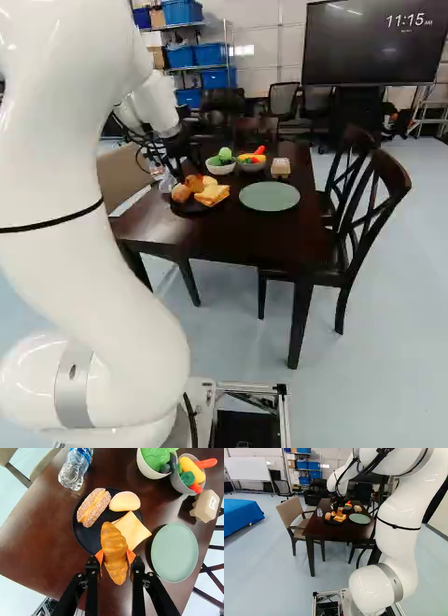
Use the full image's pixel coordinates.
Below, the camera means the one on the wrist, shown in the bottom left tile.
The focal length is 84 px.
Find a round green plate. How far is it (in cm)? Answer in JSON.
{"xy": [174, 552], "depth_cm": 36.6}
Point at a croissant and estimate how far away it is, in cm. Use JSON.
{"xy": [114, 549], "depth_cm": 16.4}
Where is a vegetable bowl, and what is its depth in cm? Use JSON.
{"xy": [179, 484], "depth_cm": 33.1}
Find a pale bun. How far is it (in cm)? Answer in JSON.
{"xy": [125, 501], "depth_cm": 26.9}
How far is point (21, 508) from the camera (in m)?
0.247
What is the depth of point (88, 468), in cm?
29.9
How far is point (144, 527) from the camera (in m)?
0.287
